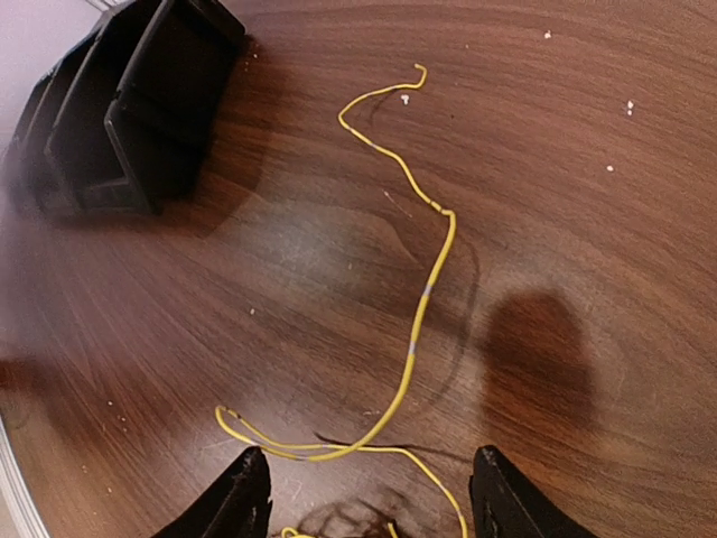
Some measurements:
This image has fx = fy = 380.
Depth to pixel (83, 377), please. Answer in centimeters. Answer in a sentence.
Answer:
Pixel (83, 377) sits 25.5 centimeters from the camera.
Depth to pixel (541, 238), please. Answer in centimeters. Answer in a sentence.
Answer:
Pixel (541, 238) sits 14.4 centimeters from the camera.
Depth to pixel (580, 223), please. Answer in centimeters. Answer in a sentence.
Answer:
Pixel (580, 223) sits 13.9 centimeters from the camera.
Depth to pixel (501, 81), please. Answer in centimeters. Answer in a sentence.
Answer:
Pixel (501, 81) sits 16.6 centimeters from the camera.
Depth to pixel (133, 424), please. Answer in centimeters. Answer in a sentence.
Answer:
Pixel (133, 424) sits 21.7 centimeters from the camera.
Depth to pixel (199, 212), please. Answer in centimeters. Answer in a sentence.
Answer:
Pixel (199, 212) sits 22.6 centimeters from the camera.
